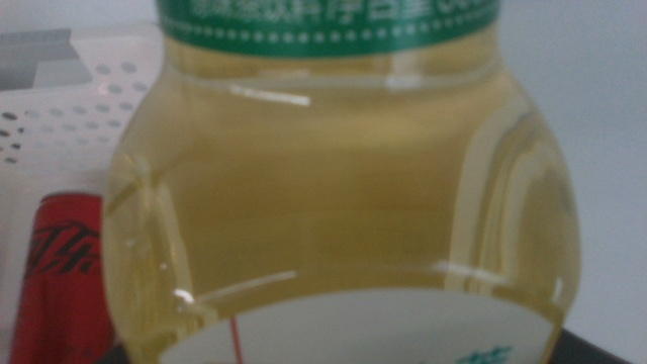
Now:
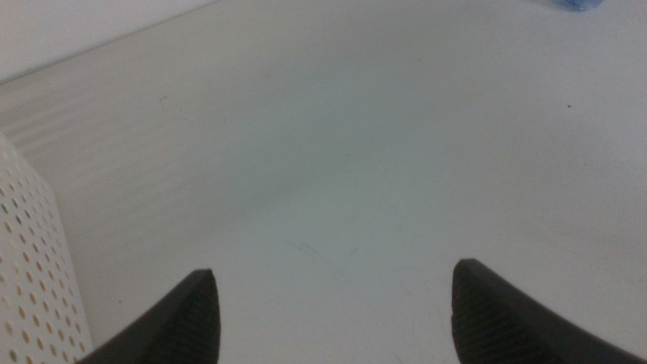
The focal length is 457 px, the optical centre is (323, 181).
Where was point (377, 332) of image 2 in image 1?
out of view
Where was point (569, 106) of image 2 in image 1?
out of view
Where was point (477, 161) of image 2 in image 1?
out of view
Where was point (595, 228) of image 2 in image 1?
out of view
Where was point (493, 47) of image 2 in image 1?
out of view
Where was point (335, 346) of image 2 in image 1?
out of view
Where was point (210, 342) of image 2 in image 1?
on the gripper
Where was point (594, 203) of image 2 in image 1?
out of view
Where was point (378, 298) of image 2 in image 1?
out of view
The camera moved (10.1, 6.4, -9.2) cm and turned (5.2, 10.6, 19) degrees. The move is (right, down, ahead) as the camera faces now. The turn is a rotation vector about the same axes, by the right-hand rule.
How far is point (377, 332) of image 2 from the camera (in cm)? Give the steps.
Match in image 1: out of view, so can't triangulate
Estimated depth ≈ 34.1 cm
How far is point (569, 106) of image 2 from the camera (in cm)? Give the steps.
Match in image 1: out of view, so can't triangulate
Estimated depth ≈ 44.3 cm
